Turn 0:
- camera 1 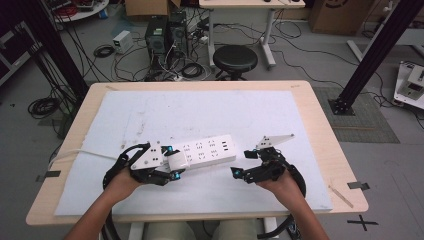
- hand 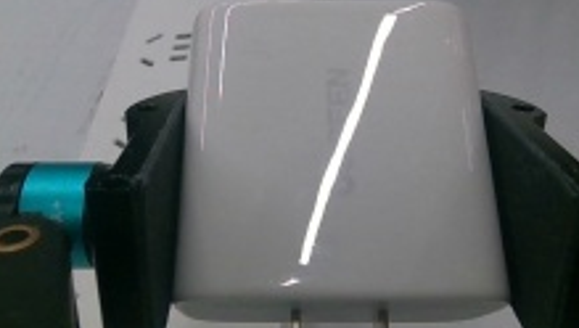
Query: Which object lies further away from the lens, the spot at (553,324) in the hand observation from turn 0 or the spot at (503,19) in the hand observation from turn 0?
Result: The spot at (503,19) in the hand observation from turn 0
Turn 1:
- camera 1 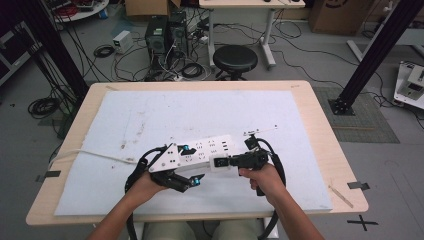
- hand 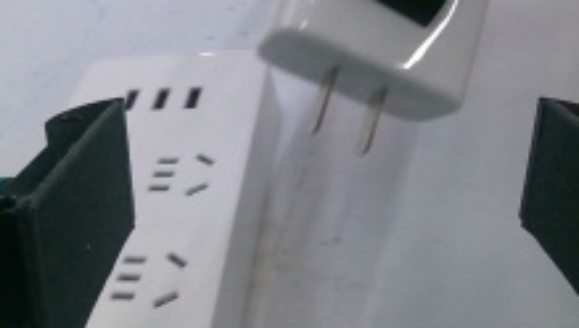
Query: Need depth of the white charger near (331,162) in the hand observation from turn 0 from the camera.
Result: 0.091 m
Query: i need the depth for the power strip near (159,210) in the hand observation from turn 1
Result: 0.199 m
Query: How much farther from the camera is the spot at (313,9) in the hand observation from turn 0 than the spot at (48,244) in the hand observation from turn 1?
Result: 0.029 m
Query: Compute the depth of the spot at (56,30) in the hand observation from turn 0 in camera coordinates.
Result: 0.318 m
